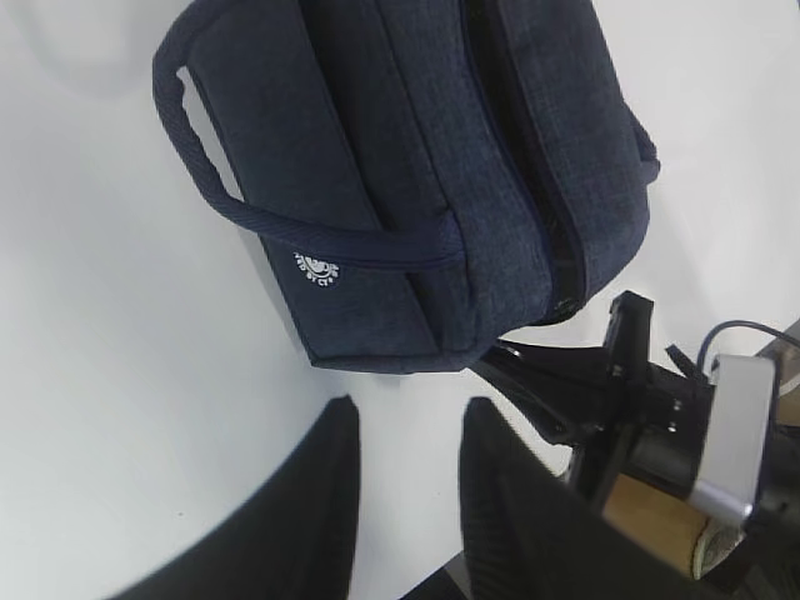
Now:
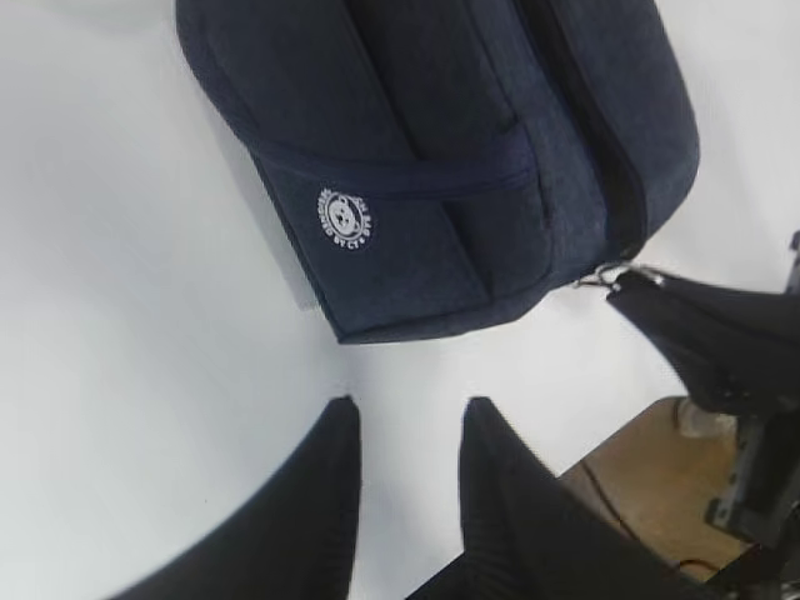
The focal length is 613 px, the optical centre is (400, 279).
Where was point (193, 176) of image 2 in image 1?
[184, 198]
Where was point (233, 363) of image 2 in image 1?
[214, 379]
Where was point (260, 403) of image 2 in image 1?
[239, 418]
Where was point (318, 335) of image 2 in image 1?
[297, 355]
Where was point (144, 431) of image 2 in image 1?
[124, 444]
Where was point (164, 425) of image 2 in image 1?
[144, 438]
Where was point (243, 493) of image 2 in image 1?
[218, 506]
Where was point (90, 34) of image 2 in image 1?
[93, 58]
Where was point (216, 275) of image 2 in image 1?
[202, 293]
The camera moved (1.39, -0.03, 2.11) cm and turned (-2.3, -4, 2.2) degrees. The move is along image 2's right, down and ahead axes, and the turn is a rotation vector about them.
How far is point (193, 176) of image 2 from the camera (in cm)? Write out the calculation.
In image 1: (184, 198)
Lens distortion: small
Without the rotation = (184, 198) rotated by (2.3, 4, -2.2) degrees = (227, 182)
Disparity in x = 227 - 193 = 34 px
Pixels from centre = 227 - 400 = -173 px
Depth = (focal length × move right - pixels from centre × move ahead) / disparity = (613 × 1.39 - (-173) × 2.11) / 34 = (852.07 - (-365.03)) / 34 = 1217.1 / 34 = 35.8 cm
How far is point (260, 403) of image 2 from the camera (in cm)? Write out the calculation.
In image 1: (239, 418)
Lens distortion: small
Without the rotation = (239, 418) rotated by (2.3, 4, -2.2) degrees = (290, 396)
Disparity in x = 290 - 260 = 30 px
Pixels from centre = 290 - 400 = -110 px
Depth = (focal length × move right - pixels from centre × move ahead) / disparity = (613 × 1.39 - (-110) × 2.11) / 30 = (852.07 - (-232.1)) / 30 = 1084.17 / 30 = 36.1 cm
